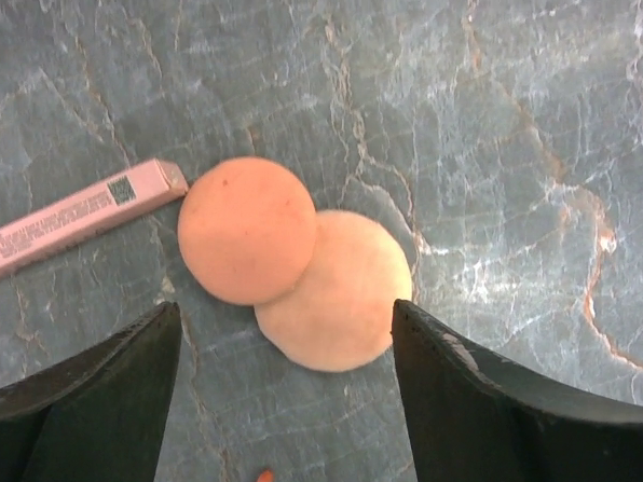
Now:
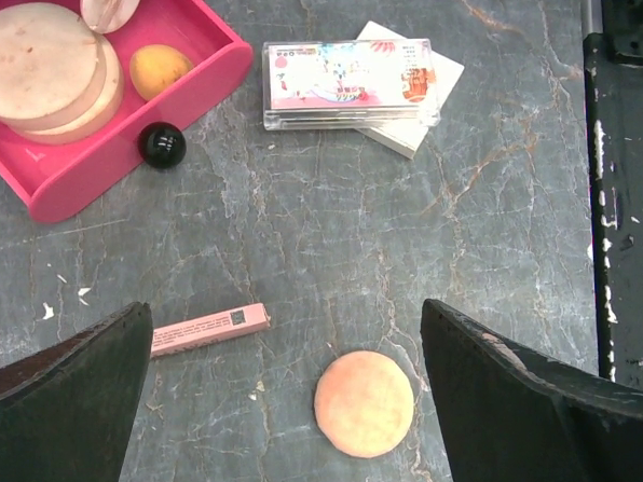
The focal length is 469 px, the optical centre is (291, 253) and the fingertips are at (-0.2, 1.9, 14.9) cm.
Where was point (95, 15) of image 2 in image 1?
out of view
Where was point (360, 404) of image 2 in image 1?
[322, 298]
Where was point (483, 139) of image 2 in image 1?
out of view
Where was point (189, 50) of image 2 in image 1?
out of view
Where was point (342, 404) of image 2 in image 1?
[294, 301]
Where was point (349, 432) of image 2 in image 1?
[307, 340]
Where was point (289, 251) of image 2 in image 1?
[165, 53]
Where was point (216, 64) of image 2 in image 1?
out of view
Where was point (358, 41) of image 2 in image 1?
out of view
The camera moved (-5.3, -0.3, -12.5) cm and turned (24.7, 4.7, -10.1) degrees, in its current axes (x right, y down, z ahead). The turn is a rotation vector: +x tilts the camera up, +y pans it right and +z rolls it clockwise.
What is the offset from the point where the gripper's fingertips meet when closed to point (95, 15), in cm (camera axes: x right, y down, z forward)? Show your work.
Same point in image 1: out of view, so can't triangulate
Depth by eye: about 28.8 cm
Right of the camera: about -12.2 cm
Down from the camera: about -14.8 cm
Offset = (right, down, depth) - fingertips = (-12.2, -14.8, 28.8) - (-0.2, 1.9, 14.9) = (-12.0, -16.7, 13.9) cm
Is that point where the fingertips would close? no
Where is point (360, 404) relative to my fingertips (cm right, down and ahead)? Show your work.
Same point in image 1: (322, 298)
Lens distortion: small
Without the rotation = (322, 298) rotated by (-24.7, -4.7, 10.1) degrees = (255, 527)
Parallax in y = 527 - 404 = 123 px
Pixels from centre = 527 - 253 = 274 px
Depth = (focal length * move down - pixels from centre * move ahead) / parallax = (469 * (-0.3) - 274 * (-12.5)) / 123 = (-140.7 - (-3425)) / 123 = 3284.3 / 123 = 26.7 cm
Right of the camera = (x - centre x) * depth / focal length = (360 - 291) * 26.7 / 469 = 3.9 cm
Down from the camera = (y - centre y) * depth / focal length = (404 - 253) * 26.7 / 469 = 8.6 cm
Offset = (right, down, depth) - fingertips = (3.9, 8.6, 26.7) - (-0.2, 1.9, 14.9) = (4.1, 6.7, 11.8) cm
Is that point where the fingertips would close? no
